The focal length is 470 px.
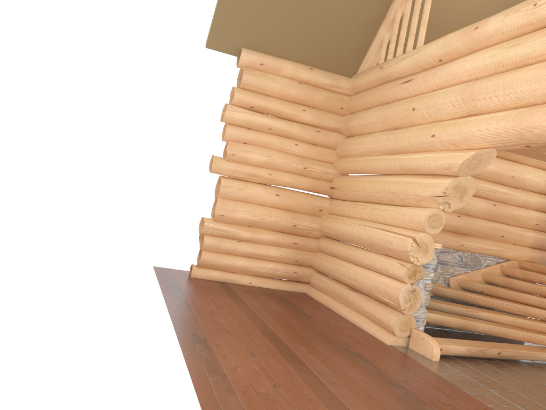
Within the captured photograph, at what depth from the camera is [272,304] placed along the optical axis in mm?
7779

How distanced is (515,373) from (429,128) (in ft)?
11.5

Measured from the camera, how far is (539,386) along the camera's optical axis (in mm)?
5910

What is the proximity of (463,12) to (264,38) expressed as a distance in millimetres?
3749

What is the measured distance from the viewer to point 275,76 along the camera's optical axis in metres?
8.99

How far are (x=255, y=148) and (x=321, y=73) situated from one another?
1967mm

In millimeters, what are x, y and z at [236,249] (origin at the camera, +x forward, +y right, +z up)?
(8990, -694, -836)

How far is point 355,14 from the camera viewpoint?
863cm

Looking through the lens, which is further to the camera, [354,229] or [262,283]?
[262,283]

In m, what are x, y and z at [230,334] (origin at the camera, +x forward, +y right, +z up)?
(5.64, -0.51, -1.54)

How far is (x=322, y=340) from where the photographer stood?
20.2ft

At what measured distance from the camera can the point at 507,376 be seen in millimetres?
6124

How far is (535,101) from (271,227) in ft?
17.1

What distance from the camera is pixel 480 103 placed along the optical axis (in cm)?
578

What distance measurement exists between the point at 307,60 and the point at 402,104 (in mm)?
2535

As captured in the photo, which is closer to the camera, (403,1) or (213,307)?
(213,307)

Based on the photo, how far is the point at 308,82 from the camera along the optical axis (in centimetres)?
919

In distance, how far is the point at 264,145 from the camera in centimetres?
905

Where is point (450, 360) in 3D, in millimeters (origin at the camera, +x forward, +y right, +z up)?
(6385, 2394, -2092)

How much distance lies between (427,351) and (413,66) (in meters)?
4.28

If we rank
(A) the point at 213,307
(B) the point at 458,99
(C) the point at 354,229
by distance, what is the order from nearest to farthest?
(B) the point at 458,99 < (A) the point at 213,307 < (C) the point at 354,229

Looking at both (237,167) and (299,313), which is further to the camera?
(237,167)

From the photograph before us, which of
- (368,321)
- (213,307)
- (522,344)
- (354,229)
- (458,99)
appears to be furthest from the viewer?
(522,344)
